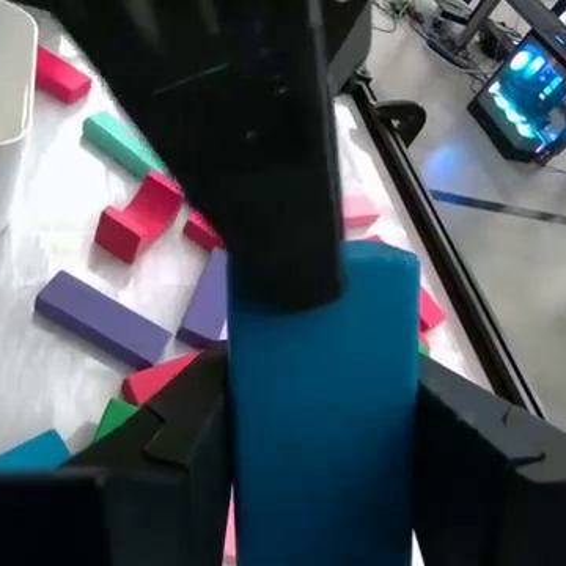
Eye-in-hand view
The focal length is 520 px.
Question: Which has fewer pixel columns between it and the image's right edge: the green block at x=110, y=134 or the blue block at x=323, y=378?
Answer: the blue block

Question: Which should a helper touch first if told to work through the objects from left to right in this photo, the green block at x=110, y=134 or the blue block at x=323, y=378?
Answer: the green block

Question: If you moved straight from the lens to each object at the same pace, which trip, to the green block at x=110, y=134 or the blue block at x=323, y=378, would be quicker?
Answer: the blue block

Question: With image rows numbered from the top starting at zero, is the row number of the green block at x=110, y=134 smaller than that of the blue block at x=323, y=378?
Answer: yes

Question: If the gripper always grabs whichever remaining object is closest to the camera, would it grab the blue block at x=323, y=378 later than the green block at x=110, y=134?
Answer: no

